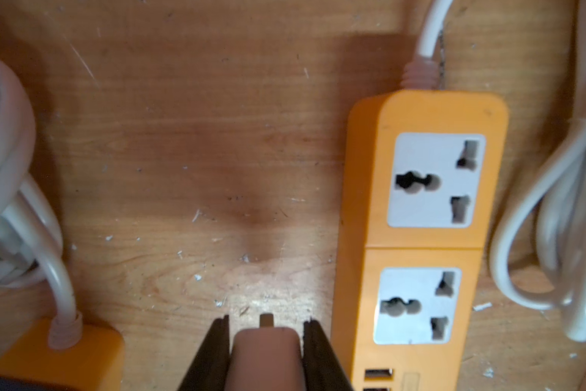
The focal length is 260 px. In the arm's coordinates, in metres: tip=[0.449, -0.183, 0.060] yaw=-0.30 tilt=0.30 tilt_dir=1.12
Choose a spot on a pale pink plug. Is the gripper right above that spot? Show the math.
Pale pink plug: pixel (267, 366)
Where the gripper would land: (259, 274)
Gap right in the picture ≈ 0.000 m
Gap up in the picture ≈ 0.007 m (as if seen from straight overhead; perspective puts the point's pixel below the landing spot)
Picture right, in the arm's axes = (cos(yaw), sin(yaw)) = (cos(-0.30), sin(-0.30)) = (0.955, -0.296)
Picture up, in the arm's axes = (-sin(yaw), cos(yaw)) = (0.296, 0.955)
Move = gap right × picture right + gap up × picture up = 0.000 × (0.955, -0.296) + 0.007 × (0.296, 0.955) = (0.002, 0.007) m
Goal = tip + move = (0.449, -0.183) + (0.002, 0.007) = (0.451, -0.176) m
Length of the move = √(0.002² + 0.007²) = 0.007 m
Lined up (within 0.02 m)? 0.007 < 0.02, so yes
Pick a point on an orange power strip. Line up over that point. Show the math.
Orange power strip: pixel (419, 223)
Where the gripper would land: (259, 274)
Gap right in the picture ≈ 0.062 m
Gap up in the picture ≈ 0.036 m
Picture right, in the arm's axes = (cos(yaw), sin(yaw)) = (cos(-0.30), sin(-0.30)) = (0.955, -0.296)
Picture up, in the arm's axes = (-sin(yaw), cos(yaw)) = (0.296, 0.955)
Move = gap right × picture right + gap up × picture up = 0.062 × (0.955, -0.296) + 0.036 × (0.296, 0.955) = (0.070, 0.016) m
Goal = tip + move = (0.449, -0.183) + (0.070, 0.016) = (0.519, -0.167) m
Length of the move = √(0.070² + 0.016²) = 0.072 m
Already lined up (within 0.02 m)? 0.072 ≥ 0.02, so no
